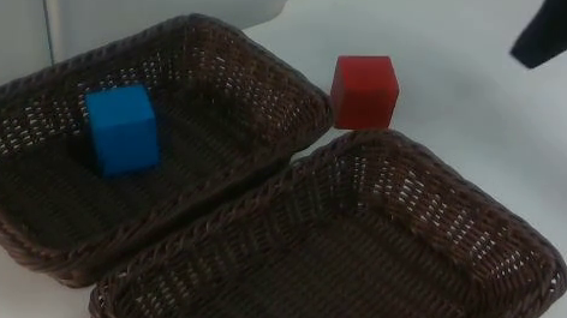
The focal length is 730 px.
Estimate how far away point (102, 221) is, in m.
0.573
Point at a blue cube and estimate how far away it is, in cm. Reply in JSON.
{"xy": [120, 114], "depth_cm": 58.1}
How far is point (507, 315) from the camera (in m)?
0.480
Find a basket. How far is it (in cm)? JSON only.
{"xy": [321, 310], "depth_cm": 53.1}
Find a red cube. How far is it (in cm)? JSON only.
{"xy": [364, 93], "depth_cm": 65.3}
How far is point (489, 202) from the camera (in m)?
0.543
